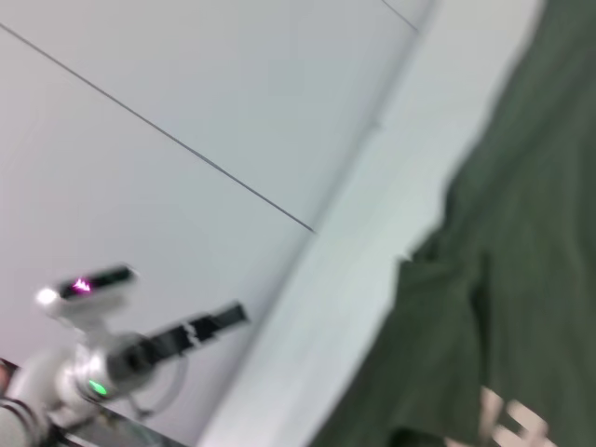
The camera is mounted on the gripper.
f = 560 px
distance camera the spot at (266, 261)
0.927m
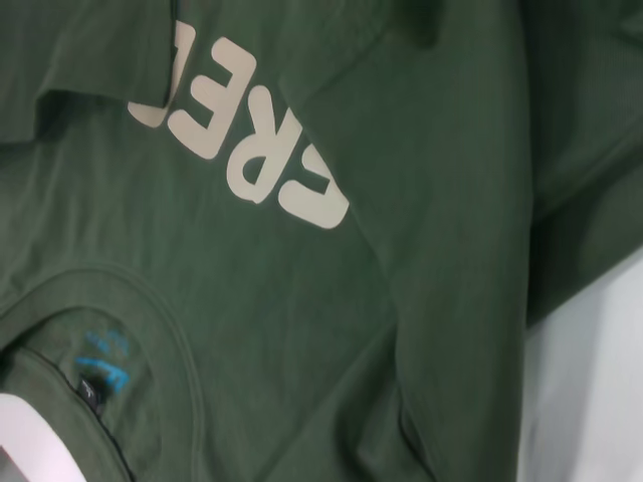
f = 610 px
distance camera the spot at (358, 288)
0.238m
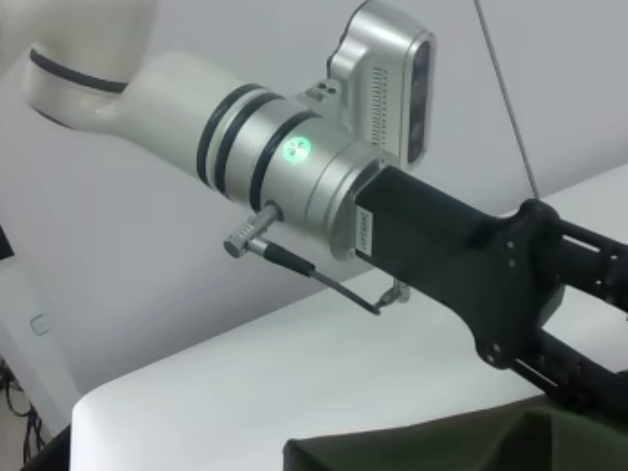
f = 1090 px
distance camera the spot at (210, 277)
0.873m
